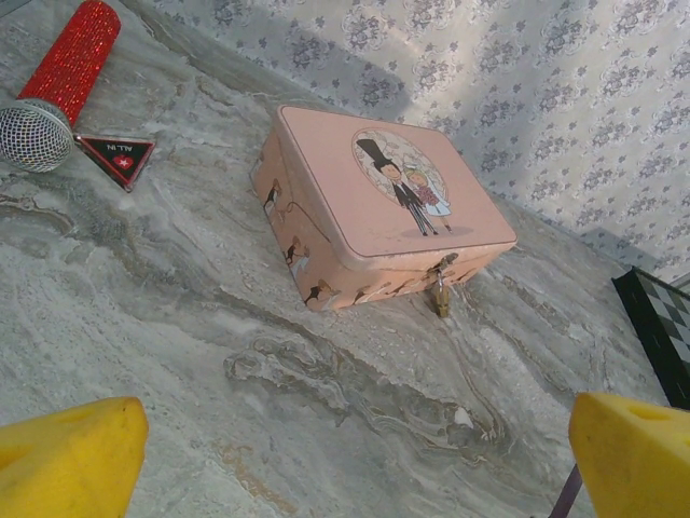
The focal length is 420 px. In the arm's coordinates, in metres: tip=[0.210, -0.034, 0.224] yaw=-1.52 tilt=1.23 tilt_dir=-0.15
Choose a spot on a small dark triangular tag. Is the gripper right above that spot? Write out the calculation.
Small dark triangular tag: at (116, 157)
Going straight down, the gripper lands: below the image
Gap right in the image ≈ -0.122 m
Gap up in the image ≈ 0.269 m
Image right, in the arm's axes = (cos(yaw), sin(yaw)) = (cos(-1.52), sin(-1.52)) = (0.051, -0.999)
Image up, in the arm's axes = (-sin(yaw), cos(yaw)) = (0.999, 0.051)
Move = gap right × image right + gap up × image up = -0.122 × (0.051, -0.999) + 0.269 × (0.999, 0.051) = (0.263, 0.136) m
Goal = tip + move = (0.210, -0.034) + (0.263, 0.136) = (0.473, 0.102) m
Length of the move = √(0.263² + 0.136²) = 0.296 m
Lined up (within 0.02 m)? 0.296 ≥ 0.02, so no
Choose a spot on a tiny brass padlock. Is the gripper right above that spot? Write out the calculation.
Tiny brass padlock: at (441, 297)
Going straight down, the gripper lands: below the image
Gap right in the image ≈ 0.204 m
Gap up in the image ≈ 0.225 m
Image right, in the arm's axes = (cos(yaw), sin(yaw)) = (cos(-1.52), sin(-1.52)) = (0.051, -0.999)
Image up, in the arm's axes = (-sin(yaw), cos(yaw)) = (0.999, 0.051)
Move = gap right × image right + gap up × image up = 0.204 × (0.051, -0.999) + 0.225 × (0.999, 0.051) = (0.235, -0.192) m
Goal = tip + move = (0.210, -0.034) + (0.235, -0.192) = (0.445, -0.226) m
Length of the move = √(0.235² + (-0.192)²) = 0.303 m
Lined up (within 0.02 m)? 0.303 ≥ 0.02, so no
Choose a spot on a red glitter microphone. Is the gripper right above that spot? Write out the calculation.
Red glitter microphone: at (65, 81)
Going straight down, the gripper lands: below the image
Gap right in the image ≈ -0.176 m
Gap up in the image ≈ 0.301 m
Image right, in the arm's axes = (cos(yaw), sin(yaw)) = (cos(-1.52), sin(-1.52)) = (0.051, -0.999)
Image up, in the arm's axes = (-sin(yaw), cos(yaw)) = (0.999, 0.051)
Move = gap right × image right + gap up × image up = -0.176 × (0.051, -0.999) + 0.301 × (0.999, 0.051) = (0.292, 0.191) m
Goal = tip + move = (0.210, -0.034) + (0.292, 0.191) = (0.502, 0.157) m
Length of the move = √(0.292² + 0.191²) = 0.349 m
Lined up (within 0.02 m)? 0.349 ≥ 0.02, so no
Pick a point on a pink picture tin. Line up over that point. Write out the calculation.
Pink picture tin: at (377, 206)
Going straight down, the gripper lands: below the image
Gap right in the image ≈ 0.094 m
Gap up in the image ≈ 0.247 m
Image right, in the arm's axes = (cos(yaw), sin(yaw)) = (cos(-1.52), sin(-1.52)) = (0.051, -0.999)
Image up, in the arm's axes = (-sin(yaw), cos(yaw)) = (0.999, 0.051)
Move = gap right × image right + gap up × image up = 0.094 × (0.051, -0.999) + 0.247 × (0.999, 0.051) = (0.252, -0.081) m
Goal = tip + move = (0.210, -0.034) + (0.252, -0.081) = (0.462, -0.115) m
Length of the move = √(0.252² + (-0.081)²) = 0.265 m
Already lined up (within 0.02 m)? 0.265 ≥ 0.02, so no
